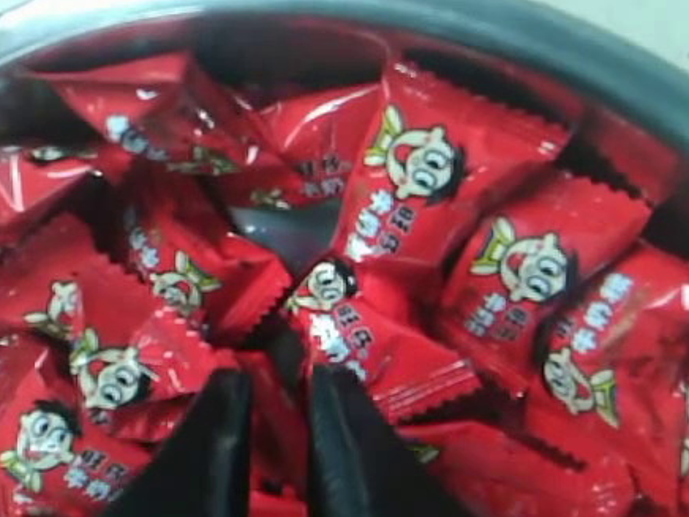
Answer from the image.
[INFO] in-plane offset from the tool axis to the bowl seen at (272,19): 0.0 inches to the left, then 2.3 inches up.
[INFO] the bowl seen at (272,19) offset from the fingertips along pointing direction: 0.8 inches.
